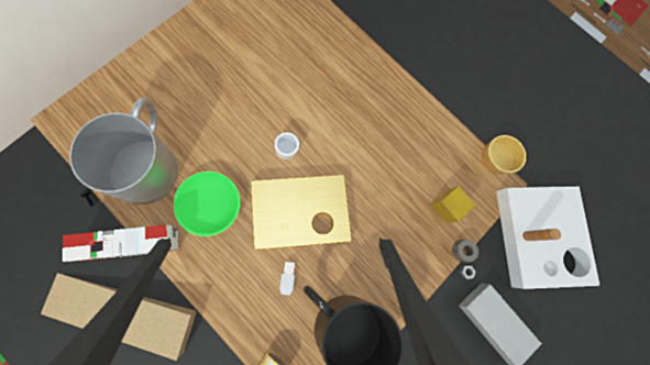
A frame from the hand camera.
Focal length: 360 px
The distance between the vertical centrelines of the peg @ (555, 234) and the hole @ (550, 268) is 49mm.
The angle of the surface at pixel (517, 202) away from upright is 90 deg.
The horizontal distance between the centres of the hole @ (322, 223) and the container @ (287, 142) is 116mm.
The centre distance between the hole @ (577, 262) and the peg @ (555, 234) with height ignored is 72mm.
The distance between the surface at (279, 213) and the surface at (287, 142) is 104mm.
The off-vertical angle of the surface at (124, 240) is 90 deg.
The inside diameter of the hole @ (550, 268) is 20mm.
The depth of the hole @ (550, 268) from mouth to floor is 9mm.
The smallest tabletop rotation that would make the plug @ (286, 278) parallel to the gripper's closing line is 82 deg.
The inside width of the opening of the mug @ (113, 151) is 87mm.
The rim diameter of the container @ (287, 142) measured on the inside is 27mm.
